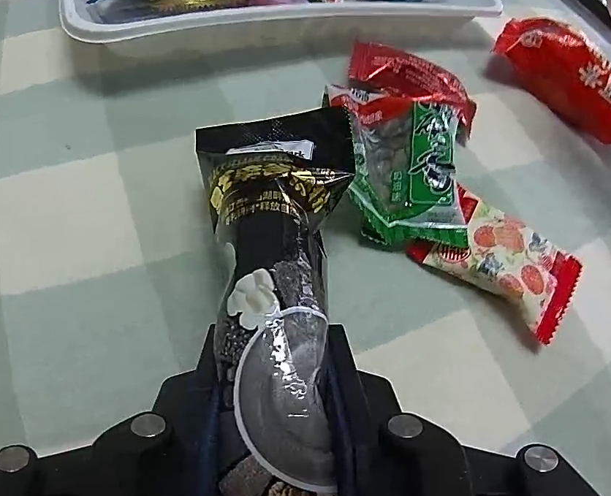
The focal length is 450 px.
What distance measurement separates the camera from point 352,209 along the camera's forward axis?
179mm

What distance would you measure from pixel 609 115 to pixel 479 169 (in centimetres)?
11.6

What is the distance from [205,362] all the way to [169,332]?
0.041 m

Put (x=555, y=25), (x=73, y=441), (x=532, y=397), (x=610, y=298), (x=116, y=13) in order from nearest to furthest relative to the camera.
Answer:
(x=73, y=441), (x=532, y=397), (x=610, y=298), (x=116, y=13), (x=555, y=25)

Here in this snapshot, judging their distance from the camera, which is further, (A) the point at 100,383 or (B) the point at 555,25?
(B) the point at 555,25

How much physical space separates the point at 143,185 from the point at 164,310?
0.052 meters

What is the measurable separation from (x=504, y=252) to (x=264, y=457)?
0.122m

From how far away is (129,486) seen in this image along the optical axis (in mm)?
61

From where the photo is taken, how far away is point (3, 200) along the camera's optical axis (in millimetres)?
148

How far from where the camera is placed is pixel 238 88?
0.660ft

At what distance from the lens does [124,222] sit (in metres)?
0.156

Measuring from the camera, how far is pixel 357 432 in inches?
3.20

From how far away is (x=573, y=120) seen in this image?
9.71 inches

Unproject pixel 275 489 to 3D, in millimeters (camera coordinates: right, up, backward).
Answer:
(-5, -49, -83)

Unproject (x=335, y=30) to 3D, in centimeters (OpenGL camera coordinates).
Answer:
(1.8, 11.7, -22.5)

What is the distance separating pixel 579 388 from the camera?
155mm

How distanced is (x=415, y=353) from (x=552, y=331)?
0.191 ft

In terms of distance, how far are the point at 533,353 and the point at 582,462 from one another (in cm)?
5.1

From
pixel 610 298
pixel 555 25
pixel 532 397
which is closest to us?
pixel 532 397

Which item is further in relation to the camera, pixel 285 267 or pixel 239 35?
pixel 239 35

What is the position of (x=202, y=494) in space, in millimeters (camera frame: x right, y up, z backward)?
(-17, -43, -68)

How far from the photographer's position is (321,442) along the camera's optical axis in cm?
8.9

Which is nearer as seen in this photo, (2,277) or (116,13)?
(2,277)
